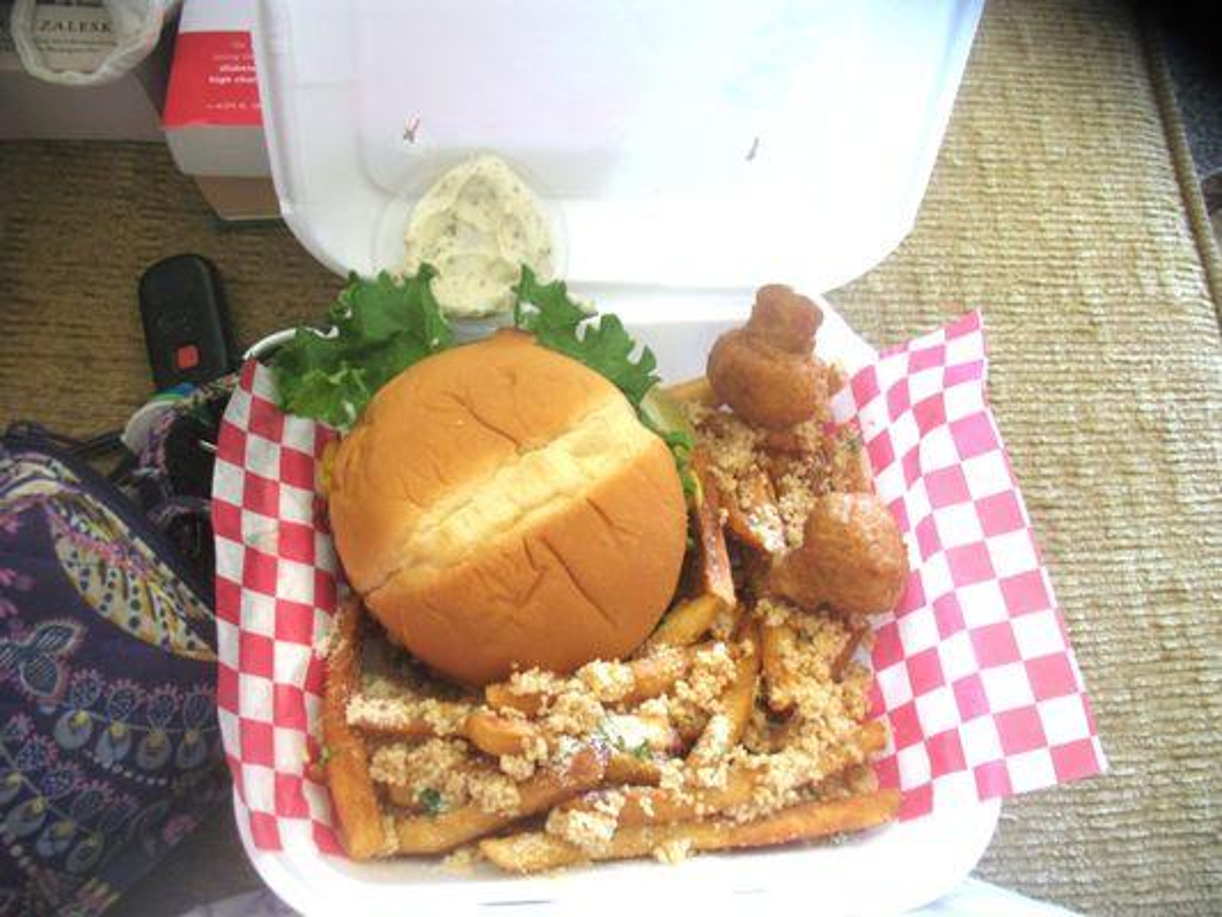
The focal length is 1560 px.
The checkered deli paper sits forty-six centimetres from the camera.
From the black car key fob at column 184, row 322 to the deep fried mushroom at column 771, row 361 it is twenty-four centimetres.
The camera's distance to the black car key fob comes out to fifty-nine centimetres.
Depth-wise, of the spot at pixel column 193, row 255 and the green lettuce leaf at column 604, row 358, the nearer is the green lettuce leaf at column 604, row 358.
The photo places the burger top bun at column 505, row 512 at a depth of forty-three centimetres.
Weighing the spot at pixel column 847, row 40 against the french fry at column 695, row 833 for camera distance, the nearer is the french fry at column 695, row 833.
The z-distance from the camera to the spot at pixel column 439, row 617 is forty-three centimetres.
